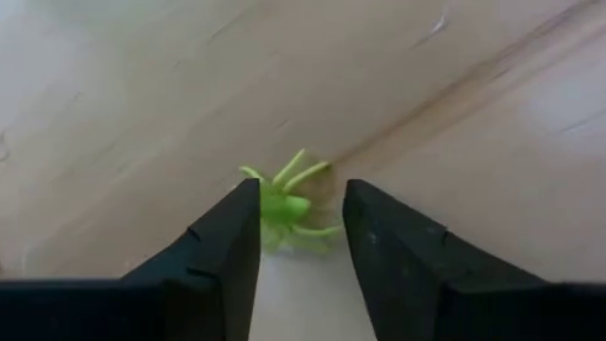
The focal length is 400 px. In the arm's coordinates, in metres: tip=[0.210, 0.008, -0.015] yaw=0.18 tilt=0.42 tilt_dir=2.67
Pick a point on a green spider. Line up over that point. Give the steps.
Green spider: at (285, 208)
Where the gripper would land: (305, 196)
Error right in the picture ≈ -0.005 m
Error up in the picture ≈ -0.004 m
Picture right, in the arm's axes = (cos(yaw), sin(yaw)) = (cos(0.18), sin(0.18)) = (0.984, 0.179)
Picture up, in the arm's axes = (-sin(yaw), cos(yaw)) = (-0.179, 0.984)
Move = error right * picture right + error up * picture up = -0.005 * (0.984, 0.179) + (-0.004) * (-0.179, 0.984) = (-0.004, -0.005) m
Goal = tip + move = (0.210, 0.008) + (-0.004, -0.005) = (0.206, 0.003) m
Distance to move = sqrt((-0.004)^2 + (-0.005)^2) = 0.006 m
Lined up to begin with (within 0.02 m)? 0.006 < 0.02, so yes
